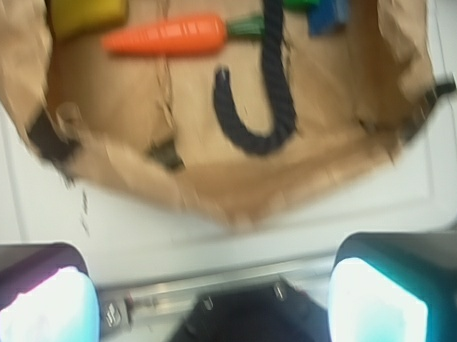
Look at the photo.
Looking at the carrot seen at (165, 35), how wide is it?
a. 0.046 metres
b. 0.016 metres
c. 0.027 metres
c.

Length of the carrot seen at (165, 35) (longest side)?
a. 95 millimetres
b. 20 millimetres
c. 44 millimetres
a.

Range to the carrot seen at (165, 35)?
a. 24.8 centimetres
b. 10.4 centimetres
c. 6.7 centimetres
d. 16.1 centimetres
a.

